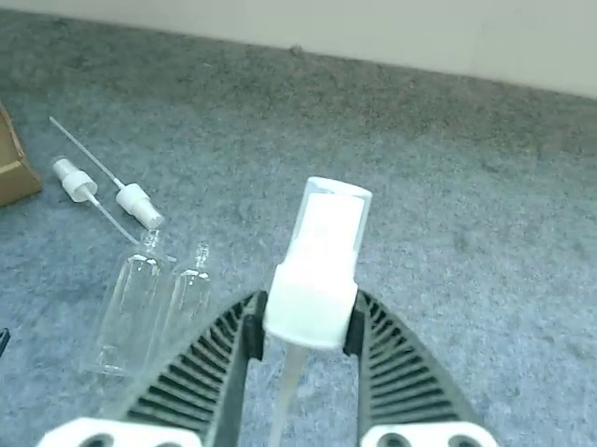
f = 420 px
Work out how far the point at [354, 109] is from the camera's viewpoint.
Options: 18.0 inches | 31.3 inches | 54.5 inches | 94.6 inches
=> 18.0 inches
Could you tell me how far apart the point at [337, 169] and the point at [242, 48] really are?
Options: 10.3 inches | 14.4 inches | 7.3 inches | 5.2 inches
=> 7.3 inches
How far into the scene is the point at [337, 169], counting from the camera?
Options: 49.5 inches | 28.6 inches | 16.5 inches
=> 16.5 inches
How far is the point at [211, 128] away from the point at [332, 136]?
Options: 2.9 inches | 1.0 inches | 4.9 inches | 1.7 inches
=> 4.9 inches
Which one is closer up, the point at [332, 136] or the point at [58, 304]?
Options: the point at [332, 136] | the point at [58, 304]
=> the point at [58, 304]
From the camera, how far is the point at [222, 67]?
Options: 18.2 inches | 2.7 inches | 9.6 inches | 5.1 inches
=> 18.2 inches
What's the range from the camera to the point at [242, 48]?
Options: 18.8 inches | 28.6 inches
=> 18.8 inches
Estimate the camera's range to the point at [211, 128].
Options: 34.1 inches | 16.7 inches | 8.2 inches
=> 16.7 inches
